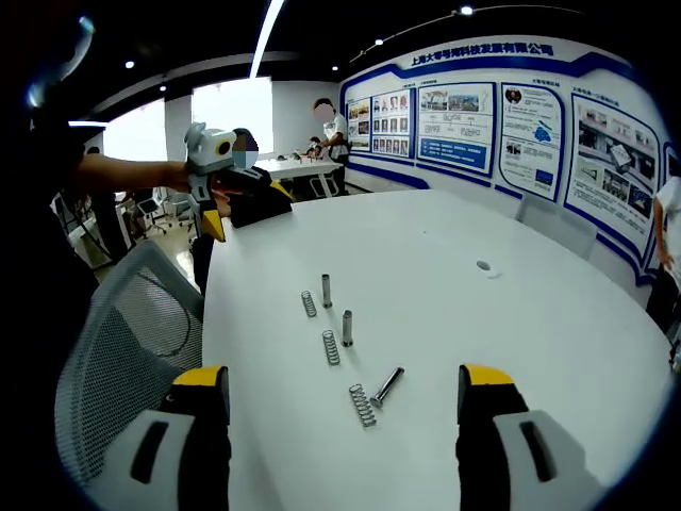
[request] Is point column 302, row 289 at a shallower depth than point column 378, row 218? Write 1 for yes and 0 for no.
[reply] 1
[request] Is point column 495, row 208 at a shallower depth than point column 184, row 233? Write 1 for yes and 0 for no.
[reply] 1
[request] Is point column 404, row 115 at a shallower depth than point column 527, row 291? Write 1 for yes and 0 for no.
[reply] 0
[request] Taking depth into account, what's the distance between point column 300, row 386 and point column 302, row 289 in centimetres? Just the number.
[reply] 20.0
[request] Compute the norm of the vector from point column 184, row 233 to point column 527, row 291. Give it in centimetres. Just the number.
[reply] 376.3
[request] Let me know whether point column 300, row 386 is farther from the camera than 40 centimeters. Write 1 for yes and 0 for no.
[reply] 0
[request] need distance point column 378, row 218 to point column 495, row 208
Give it in centimetres. Just the number.
[reply] 192.1
